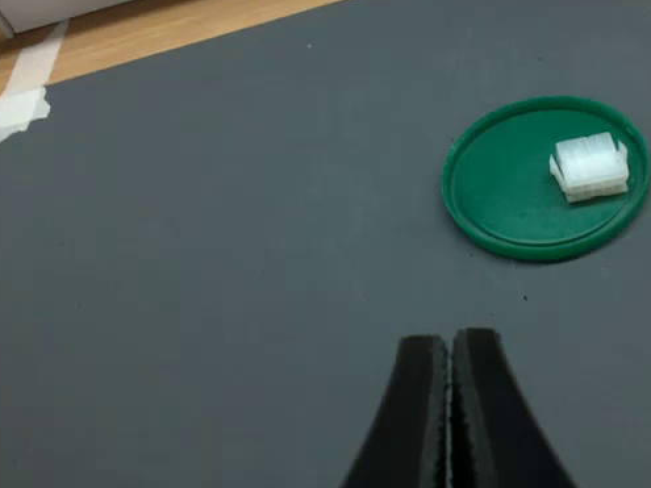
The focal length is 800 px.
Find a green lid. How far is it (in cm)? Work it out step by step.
Position in the image: (497, 190)
Edges: (442, 178), (650, 178)
Apparent span = 650 − 442 = 208 px
Real span ≈ 8.5 cm
Distance = focal length × real span / apparent span = 800 × 8.5 / 208 = 32.7 cm
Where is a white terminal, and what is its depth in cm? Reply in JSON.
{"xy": [591, 167], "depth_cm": 31.7}
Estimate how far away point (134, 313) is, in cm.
35.0
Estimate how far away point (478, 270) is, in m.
0.32
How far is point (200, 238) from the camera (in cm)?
36.9
